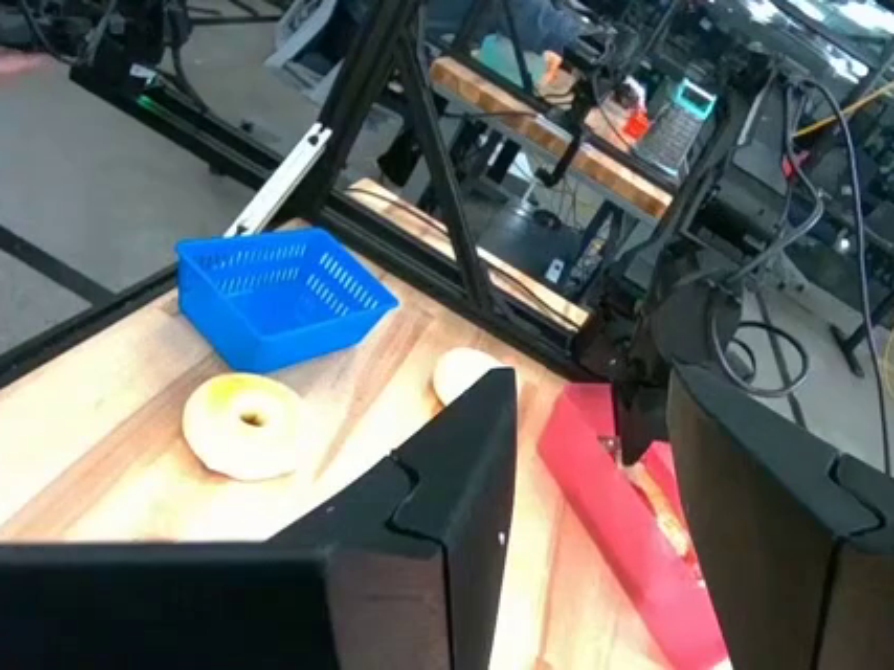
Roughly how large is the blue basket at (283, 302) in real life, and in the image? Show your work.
Physical size ≈ 16.2 cm
Opposite edges: (183, 310), (385, 290)
Size in the image = √((385 − 183)² + (310 − 290)²) = 203 px
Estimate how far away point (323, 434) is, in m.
0.517
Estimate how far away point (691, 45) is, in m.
3.734
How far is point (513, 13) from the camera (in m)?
1.928
